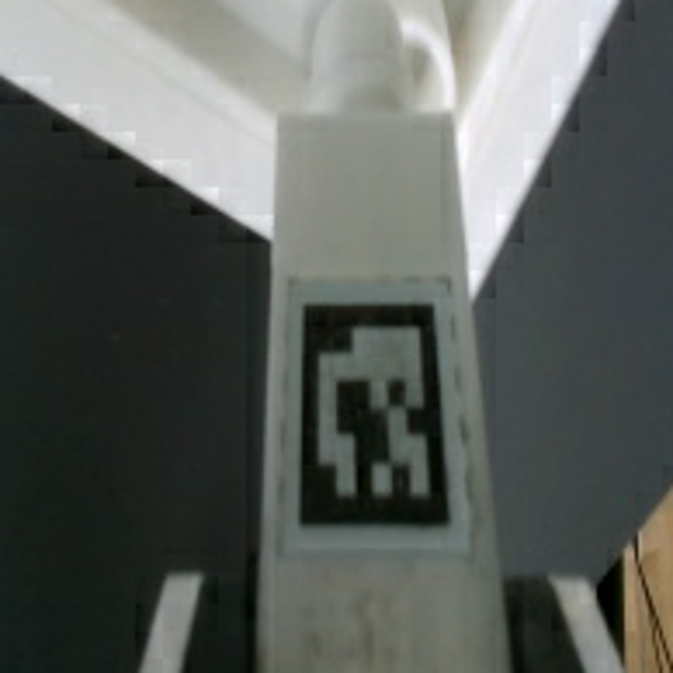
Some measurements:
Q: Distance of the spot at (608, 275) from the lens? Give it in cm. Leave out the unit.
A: 23.1
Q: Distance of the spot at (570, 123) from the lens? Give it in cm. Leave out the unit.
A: 20.4
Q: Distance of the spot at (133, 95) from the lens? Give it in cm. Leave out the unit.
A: 16.8
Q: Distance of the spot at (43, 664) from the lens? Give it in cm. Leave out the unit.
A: 35.4
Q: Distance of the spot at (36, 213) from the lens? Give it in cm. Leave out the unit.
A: 22.0
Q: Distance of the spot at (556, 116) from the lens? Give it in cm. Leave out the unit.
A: 17.0
